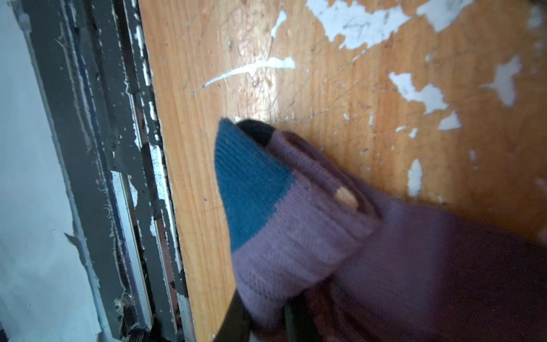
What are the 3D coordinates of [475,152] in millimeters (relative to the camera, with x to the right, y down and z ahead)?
(77, -4, 71)

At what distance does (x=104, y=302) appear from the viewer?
0.19 metres

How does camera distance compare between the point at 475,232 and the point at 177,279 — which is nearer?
the point at 475,232

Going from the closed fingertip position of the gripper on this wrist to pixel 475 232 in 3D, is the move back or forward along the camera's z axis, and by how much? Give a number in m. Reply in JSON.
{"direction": "back", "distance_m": 0.020}

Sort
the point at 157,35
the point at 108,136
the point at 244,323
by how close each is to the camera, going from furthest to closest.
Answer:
the point at 108,136, the point at 157,35, the point at 244,323

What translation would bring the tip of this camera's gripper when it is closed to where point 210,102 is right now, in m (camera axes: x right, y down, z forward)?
(-0.031, -0.083, 0.012)

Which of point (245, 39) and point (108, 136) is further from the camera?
point (108, 136)

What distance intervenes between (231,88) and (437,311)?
134 mm

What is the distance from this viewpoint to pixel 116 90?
5.29 inches

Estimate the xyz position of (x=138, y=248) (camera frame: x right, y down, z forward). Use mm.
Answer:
(-110, 66, 163)

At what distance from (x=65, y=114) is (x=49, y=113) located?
0.078ft

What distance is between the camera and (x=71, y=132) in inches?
6.20

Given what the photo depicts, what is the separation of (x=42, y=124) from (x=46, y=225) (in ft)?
0.36

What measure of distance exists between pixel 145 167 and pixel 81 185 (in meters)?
0.08

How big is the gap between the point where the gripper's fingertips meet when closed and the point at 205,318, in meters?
0.09

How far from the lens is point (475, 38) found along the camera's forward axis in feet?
0.21

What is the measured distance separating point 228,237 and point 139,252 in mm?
99

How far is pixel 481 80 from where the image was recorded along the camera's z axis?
0.07m

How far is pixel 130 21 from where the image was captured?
4.67 inches

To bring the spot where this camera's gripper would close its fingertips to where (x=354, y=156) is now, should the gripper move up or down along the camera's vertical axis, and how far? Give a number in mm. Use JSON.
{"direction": "up", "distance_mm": 54}

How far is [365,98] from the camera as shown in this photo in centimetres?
8.0

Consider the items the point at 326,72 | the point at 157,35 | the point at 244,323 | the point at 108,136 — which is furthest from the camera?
the point at 108,136

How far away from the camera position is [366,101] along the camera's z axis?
0.08 metres

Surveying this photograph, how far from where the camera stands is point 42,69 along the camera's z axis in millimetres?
154

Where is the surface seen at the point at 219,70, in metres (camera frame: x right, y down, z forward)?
(-0.025, -0.047, 0.101)

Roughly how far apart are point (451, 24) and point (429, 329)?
114 mm

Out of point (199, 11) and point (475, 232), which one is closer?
point (475, 232)
